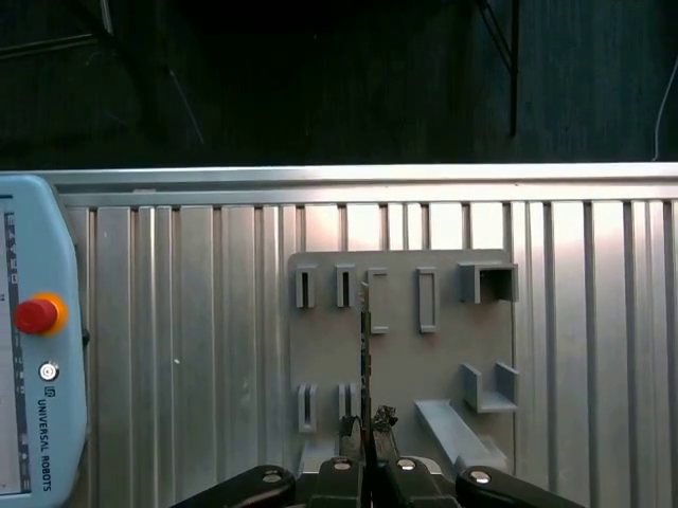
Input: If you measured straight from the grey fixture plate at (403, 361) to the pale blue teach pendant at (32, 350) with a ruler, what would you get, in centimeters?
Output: Close to 32.8cm.
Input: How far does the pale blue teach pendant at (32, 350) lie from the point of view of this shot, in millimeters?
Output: Looks like 360mm.
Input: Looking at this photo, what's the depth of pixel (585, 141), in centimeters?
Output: Maybe 123.6cm.
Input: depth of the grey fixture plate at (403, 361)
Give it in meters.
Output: 0.392m from the camera.
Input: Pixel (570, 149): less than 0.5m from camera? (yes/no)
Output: no
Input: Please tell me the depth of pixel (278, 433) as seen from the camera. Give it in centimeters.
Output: Close to 39.6cm.
